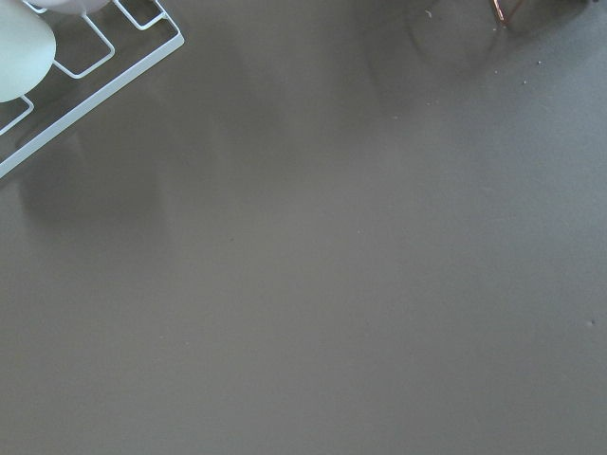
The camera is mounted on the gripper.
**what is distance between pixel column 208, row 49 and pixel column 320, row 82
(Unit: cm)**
I get 10.7 cm.

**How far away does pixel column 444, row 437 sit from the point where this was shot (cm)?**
35.2 cm from the camera.

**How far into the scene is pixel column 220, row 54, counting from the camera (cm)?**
Somewhere near 40.1 cm.

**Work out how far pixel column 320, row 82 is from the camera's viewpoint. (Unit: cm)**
39.6 cm from the camera.

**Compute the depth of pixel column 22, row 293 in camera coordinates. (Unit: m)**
Roughly 0.374 m from the viewpoint.

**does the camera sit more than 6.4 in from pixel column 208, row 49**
Yes.

